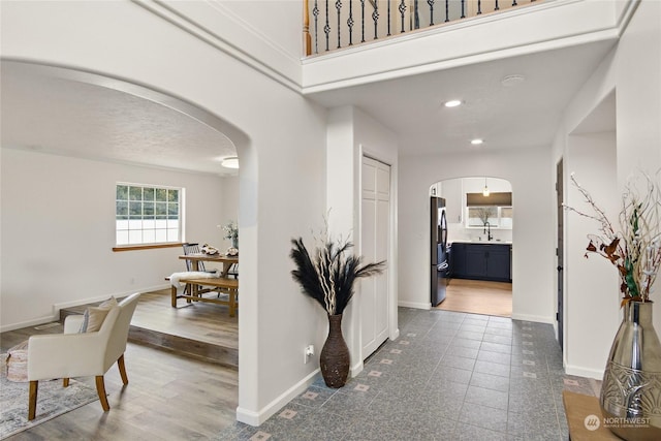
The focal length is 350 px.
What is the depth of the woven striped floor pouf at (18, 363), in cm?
315.8
